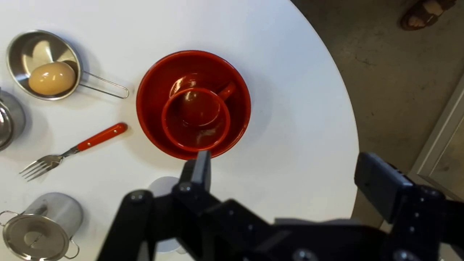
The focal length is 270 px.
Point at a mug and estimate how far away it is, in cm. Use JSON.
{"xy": [197, 112], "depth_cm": 43.2}
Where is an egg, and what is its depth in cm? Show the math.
Pixel: (52, 78)
Endpoints: (47, 64), (56, 93)
Apparent span = √((56 − 47)² + (93 − 64)²) = 30 px
Real span ≈ 4.2 cm
Distance = focal length × real span / apparent span = 270 × 4.2 / 30 = 37.8 cm
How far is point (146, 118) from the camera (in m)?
0.387
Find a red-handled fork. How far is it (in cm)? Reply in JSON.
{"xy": [101, 137], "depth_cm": 42.9}
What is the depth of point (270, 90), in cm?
43.1
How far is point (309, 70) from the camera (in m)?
0.423
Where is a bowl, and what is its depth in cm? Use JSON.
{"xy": [154, 91], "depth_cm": 39.2}
